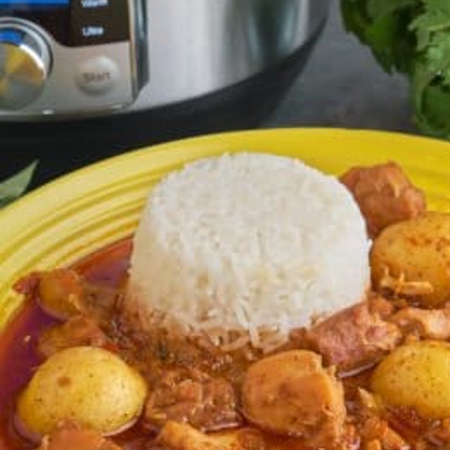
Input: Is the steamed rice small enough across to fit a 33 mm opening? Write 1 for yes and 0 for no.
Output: 0
